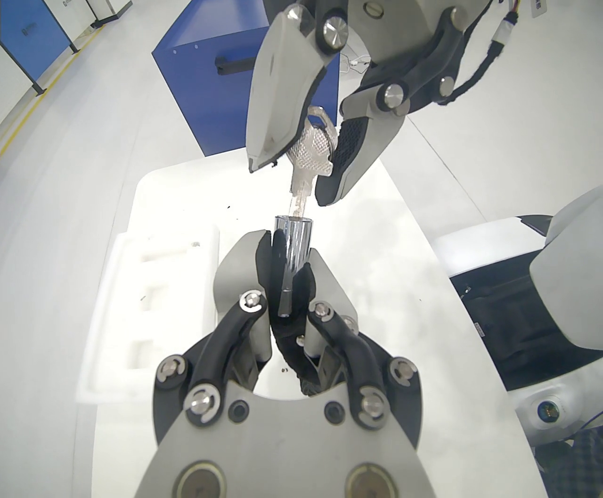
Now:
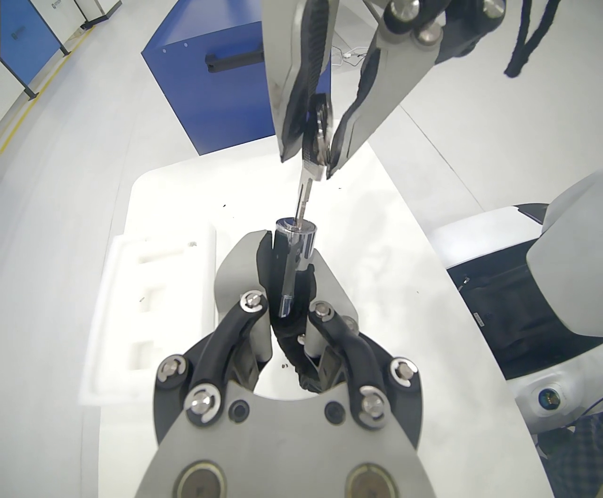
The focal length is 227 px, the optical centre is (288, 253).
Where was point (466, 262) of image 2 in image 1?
[468, 271]
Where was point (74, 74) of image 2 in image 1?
[83, 72]
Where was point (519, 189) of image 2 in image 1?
[522, 200]
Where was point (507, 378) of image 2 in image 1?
[507, 389]
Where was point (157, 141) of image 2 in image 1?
[163, 141]
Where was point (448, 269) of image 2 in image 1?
[451, 278]
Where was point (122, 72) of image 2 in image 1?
[130, 71]
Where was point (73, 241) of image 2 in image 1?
[75, 237]
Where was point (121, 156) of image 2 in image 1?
[126, 155]
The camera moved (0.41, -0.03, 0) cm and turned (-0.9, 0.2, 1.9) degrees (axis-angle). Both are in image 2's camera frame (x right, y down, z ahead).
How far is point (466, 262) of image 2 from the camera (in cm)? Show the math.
Same point in image 1: (468, 271)
Lens distortion: too large to triangulate
Estimated depth ~ 62.6 cm
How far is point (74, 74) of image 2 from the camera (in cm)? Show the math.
Same point in image 1: (83, 72)
Lens distortion: too large to triangulate
Estimated depth ~ 277.6 cm
